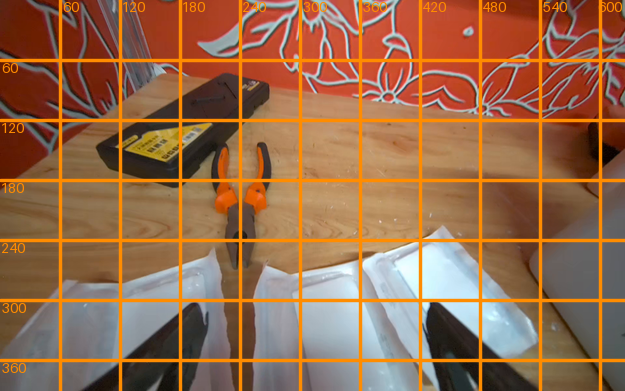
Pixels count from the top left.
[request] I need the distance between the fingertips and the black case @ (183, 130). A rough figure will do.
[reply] Approximately 25 centimetres.
